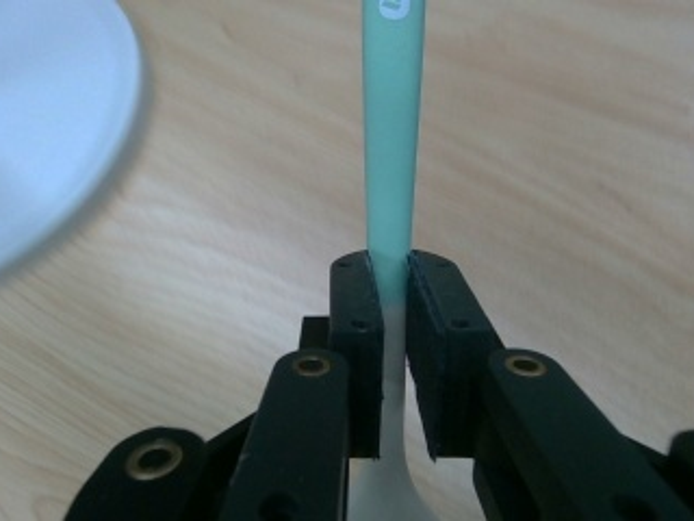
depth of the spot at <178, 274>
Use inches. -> 8.0 inches
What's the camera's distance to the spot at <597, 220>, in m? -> 0.202 metres
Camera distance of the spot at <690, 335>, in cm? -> 18.2 centimetres
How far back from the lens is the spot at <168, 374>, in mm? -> 188 millimetres
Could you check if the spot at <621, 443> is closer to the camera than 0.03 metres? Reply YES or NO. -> NO
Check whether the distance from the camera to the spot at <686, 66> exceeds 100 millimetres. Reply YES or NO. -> YES
